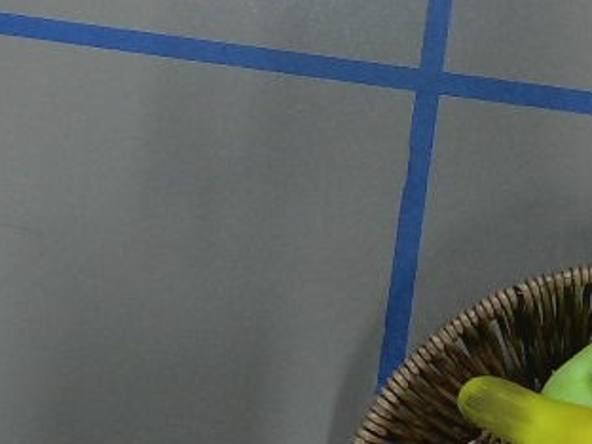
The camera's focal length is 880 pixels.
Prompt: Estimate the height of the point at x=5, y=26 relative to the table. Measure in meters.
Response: about 0.00 metres

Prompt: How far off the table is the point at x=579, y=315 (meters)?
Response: about 0.03 metres

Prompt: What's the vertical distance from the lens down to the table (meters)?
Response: about 0.37 metres

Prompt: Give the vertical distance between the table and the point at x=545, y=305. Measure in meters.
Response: about 0.04 metres

